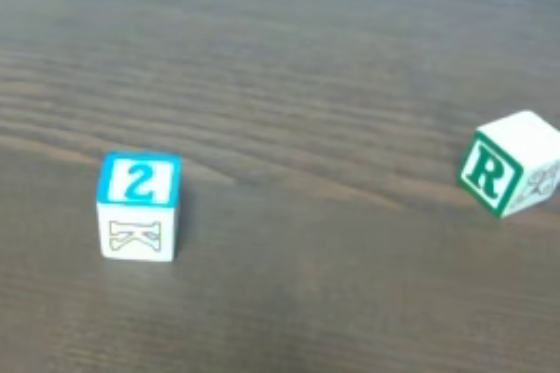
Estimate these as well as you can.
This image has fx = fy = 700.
- For a two-finger grasp, how wide is the block at <518, 159>? Roughly is fine. Say it as you would aloud.
- forty-four millimetres
